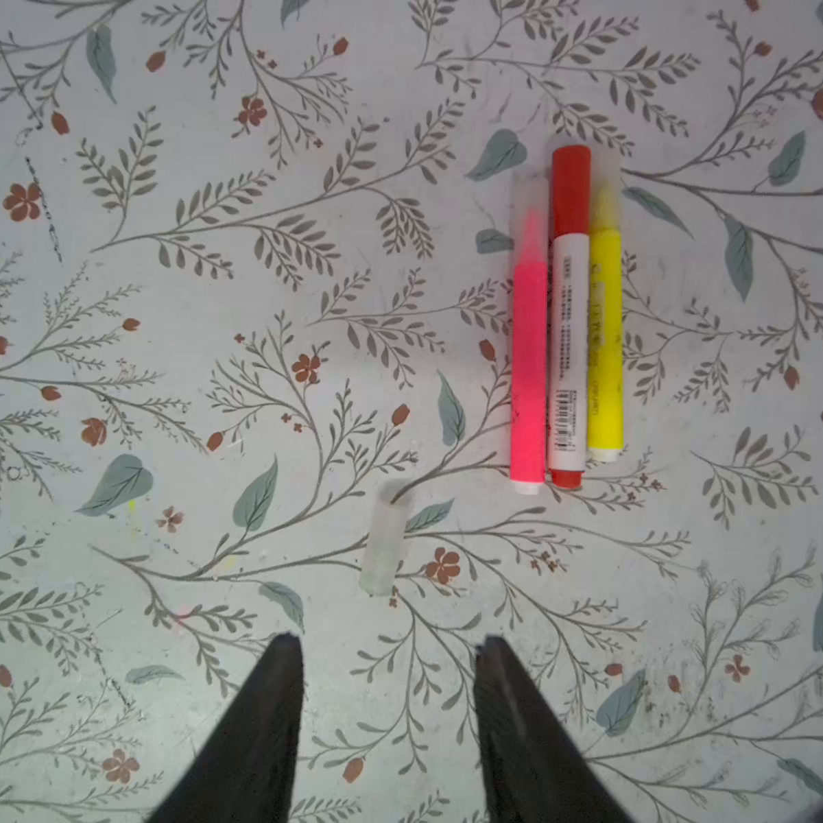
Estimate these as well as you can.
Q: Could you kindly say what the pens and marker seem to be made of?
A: Plastic
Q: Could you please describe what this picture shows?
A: A pink pen, a red-capped white marker and a yellow pen lie side by side on a pale surface with a leaf and flower pattern, with a small translucent cap-like piece nearby and two dark gripper fingers at the bottom edge.
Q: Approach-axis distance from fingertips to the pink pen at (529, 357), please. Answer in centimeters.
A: Approximately 13.1 centimeters.
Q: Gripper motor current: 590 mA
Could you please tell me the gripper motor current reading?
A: 590 mA
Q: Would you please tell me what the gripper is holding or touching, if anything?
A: Nothing, it appears empty
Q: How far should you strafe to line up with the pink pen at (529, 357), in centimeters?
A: My estimate is 6.5 centimeters right.
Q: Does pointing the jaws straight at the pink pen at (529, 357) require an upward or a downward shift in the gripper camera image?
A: Direction: up.
